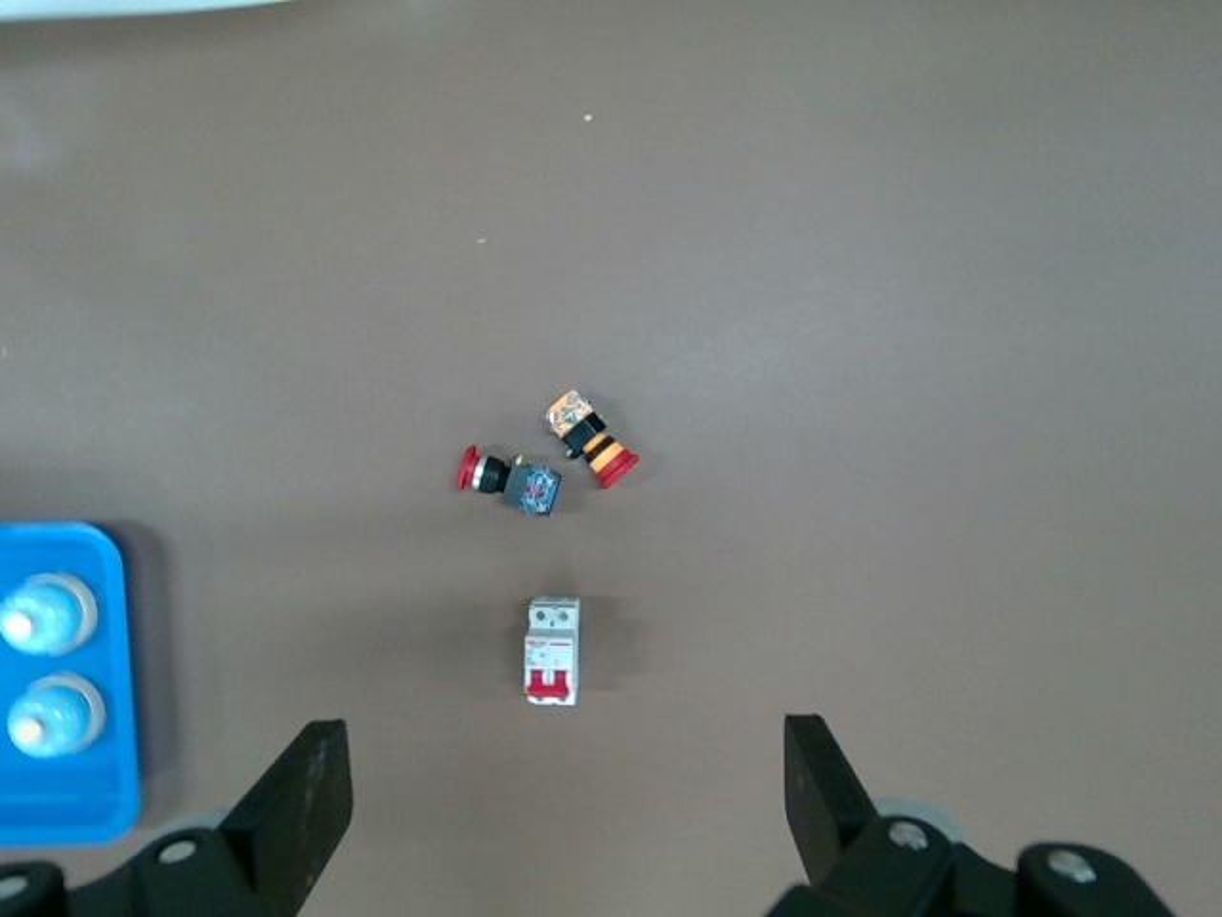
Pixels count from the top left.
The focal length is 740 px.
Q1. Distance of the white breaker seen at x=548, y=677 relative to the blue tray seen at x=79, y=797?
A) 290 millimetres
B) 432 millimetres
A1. B)

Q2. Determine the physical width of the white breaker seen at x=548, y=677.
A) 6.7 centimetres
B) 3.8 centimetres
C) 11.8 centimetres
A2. B)

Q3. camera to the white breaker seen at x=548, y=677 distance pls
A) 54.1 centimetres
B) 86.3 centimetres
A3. A)

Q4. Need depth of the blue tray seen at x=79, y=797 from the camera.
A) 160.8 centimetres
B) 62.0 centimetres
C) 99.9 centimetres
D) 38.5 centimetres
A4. B)

